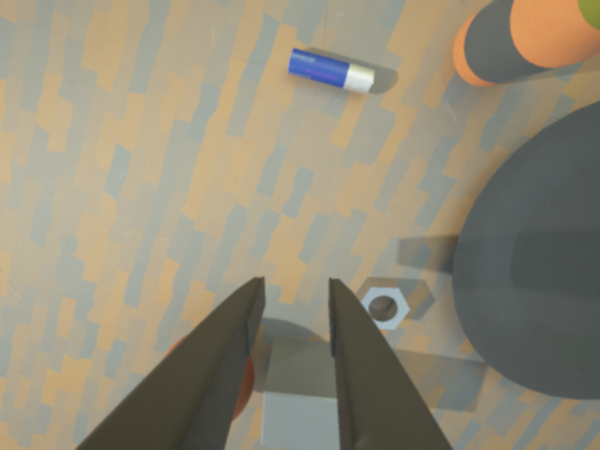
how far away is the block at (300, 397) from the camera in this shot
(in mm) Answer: 201mm
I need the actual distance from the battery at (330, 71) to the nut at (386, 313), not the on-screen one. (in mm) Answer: 167mm
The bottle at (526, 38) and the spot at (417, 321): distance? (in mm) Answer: 187mm
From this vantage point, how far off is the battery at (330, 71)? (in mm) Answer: 191mm
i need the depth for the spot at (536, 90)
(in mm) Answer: 201mm
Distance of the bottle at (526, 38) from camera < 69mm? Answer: nope
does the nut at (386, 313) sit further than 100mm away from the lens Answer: yep
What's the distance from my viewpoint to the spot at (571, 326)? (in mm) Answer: 239mm
